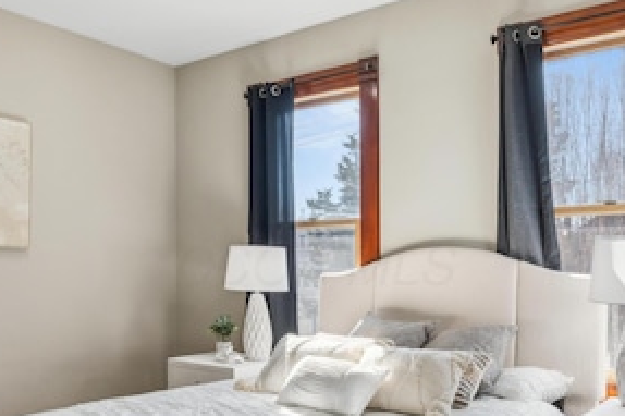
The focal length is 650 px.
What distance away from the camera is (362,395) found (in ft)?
7.49

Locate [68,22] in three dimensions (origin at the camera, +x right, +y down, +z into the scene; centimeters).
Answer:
(-147, -110, 407)

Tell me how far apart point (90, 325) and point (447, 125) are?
2536mm

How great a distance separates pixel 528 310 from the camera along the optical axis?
291cm

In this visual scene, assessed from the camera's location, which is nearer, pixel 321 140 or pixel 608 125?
pixel 608 125

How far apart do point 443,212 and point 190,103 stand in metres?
2.20

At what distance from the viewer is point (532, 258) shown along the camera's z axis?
301cm

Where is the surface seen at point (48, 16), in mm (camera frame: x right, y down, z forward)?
(-1550, -1112, 3965)

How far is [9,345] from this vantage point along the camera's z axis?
3.73 meters

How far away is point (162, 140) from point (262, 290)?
1.56 metres

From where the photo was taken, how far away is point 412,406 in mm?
2279

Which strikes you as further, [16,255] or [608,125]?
[16,255]

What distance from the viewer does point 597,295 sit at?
245 centimetres

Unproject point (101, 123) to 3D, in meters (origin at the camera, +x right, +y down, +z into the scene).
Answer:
(-1.38, -0.54, 4.33)

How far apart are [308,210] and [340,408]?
193 cm

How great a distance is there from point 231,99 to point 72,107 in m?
1.01

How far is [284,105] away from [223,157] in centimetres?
65

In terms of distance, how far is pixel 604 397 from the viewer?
8.93 feet

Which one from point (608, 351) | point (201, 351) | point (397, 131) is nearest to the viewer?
point (608, 351)

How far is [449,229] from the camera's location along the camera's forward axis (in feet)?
11.0

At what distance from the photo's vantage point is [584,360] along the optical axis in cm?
273

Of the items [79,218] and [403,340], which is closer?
[403,340]

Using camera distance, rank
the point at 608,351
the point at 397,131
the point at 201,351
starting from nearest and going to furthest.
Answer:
1. the point at 608,351
2. the point at 397,131
3. the point at 201,351
